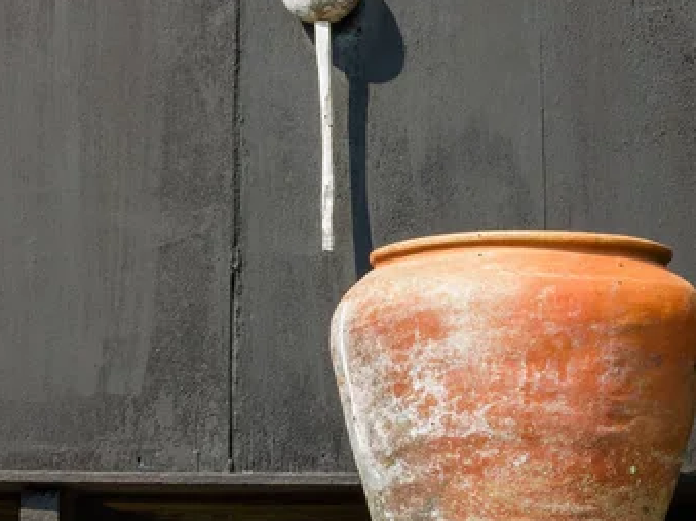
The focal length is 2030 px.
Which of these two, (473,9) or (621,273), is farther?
(473,9)

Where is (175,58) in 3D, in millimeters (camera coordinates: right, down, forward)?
(-409, -479, 4788)

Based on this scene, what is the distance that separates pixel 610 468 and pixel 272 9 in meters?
1.50

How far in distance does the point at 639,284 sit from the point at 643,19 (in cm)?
102

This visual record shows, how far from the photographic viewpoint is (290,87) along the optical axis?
478 centimetres

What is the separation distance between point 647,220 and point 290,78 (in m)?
0.90

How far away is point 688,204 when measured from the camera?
4.75 meters

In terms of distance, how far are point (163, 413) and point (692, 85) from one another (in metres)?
1.46

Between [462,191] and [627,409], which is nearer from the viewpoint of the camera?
[627,409]

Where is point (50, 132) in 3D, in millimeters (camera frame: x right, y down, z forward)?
(-705, -304, 4779)

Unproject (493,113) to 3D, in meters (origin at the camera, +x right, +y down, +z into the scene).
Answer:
(0.34, -0.34, 4.75)

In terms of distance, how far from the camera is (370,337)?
4.03 meters

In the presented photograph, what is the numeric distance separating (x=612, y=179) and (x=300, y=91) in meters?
0.76

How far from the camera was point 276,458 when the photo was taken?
15.4ft

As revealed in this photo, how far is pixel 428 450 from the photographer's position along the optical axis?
13.0 feet

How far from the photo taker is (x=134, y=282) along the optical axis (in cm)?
474

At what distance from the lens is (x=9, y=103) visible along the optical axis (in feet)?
15.7

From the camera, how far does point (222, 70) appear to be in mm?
4780

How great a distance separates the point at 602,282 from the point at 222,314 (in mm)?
1106

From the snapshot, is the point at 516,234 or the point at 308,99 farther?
the point at 308,99

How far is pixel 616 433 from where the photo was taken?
12.8 feet
